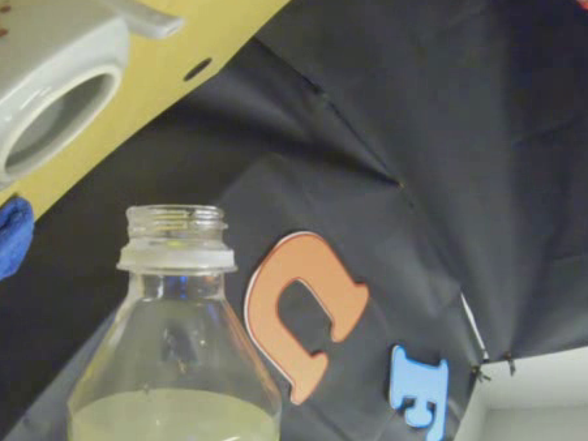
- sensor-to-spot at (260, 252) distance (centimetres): 82
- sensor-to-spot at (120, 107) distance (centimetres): 44
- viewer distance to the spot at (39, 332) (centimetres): 50
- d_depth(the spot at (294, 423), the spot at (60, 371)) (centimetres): 26
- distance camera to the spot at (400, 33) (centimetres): 69
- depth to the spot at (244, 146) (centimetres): 88
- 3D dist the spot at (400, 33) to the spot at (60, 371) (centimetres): 87
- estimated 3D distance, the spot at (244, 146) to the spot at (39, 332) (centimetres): 58
